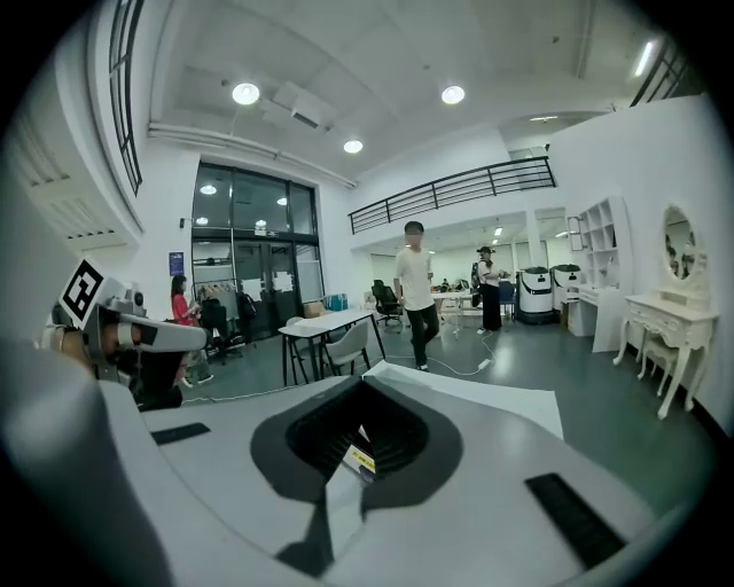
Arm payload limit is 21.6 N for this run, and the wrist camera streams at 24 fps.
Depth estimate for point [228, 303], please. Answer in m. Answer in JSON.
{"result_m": 3.5}
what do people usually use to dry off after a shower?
A towel.
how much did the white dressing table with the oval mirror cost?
Can't tell from a photo.
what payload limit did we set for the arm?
The arm payload limit is set to 21.6 N.
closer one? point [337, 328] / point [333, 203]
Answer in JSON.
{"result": "point [337, 328]"}
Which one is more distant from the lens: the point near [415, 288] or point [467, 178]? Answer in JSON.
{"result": "point [467, 178]"}
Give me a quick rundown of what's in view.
A fisheye view over a grey device with a dark opening shows a bright, high-ceilinged room with a few people, tables, chairs, a white vanity and an upper railing.
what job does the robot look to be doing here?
No clear manipulation task is visible; the camera just looks out over a room with people in it.
